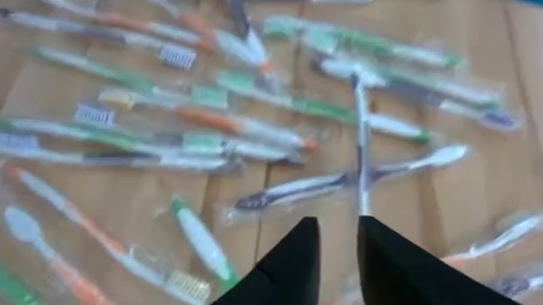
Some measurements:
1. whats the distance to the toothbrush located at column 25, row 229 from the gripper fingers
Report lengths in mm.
263 mm
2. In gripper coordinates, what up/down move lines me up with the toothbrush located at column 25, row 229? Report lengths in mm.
down: 77 mm
